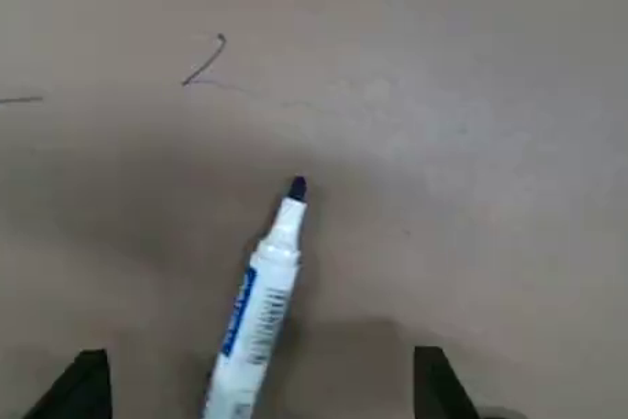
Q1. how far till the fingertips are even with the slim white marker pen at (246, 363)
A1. Estimated 0.006 meters.

